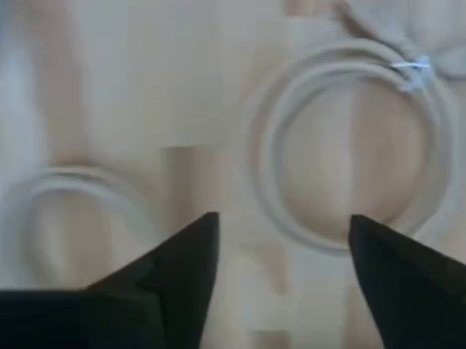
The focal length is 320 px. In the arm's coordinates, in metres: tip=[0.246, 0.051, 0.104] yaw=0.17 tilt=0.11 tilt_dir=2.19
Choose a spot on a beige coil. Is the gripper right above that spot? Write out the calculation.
Beige coil: at (354, 149)
Spot straight below the gripper: (279, 154)
Error right in the image ≈ 0.052 m
Error up in the image ≈ 0.005 m
Image right, in the arm's axes = (cos(yaw), sin(yaw)) = (cos(0.17), sin(0.17)) = (0.986, 0.169)
Image up, in the arm's axes = (-sin(yaw), cos(yaw)) = (-0.169, 0.986)
Move = error right × image right + error up × image up = 0.052 × (0.986, 0.169) + 0.005 × (-0.169, 0.986) = (0.050, 0.014) m
Goal = tip + move = (0.246, 0.051) + (0.050, 0.014) = (0.296, 0.065) m
Length of the move = √(0.050² + 0.014²) = 0.052 m
Lined up (within 0.02 m)? 0.052 ≥ 0.02, so no
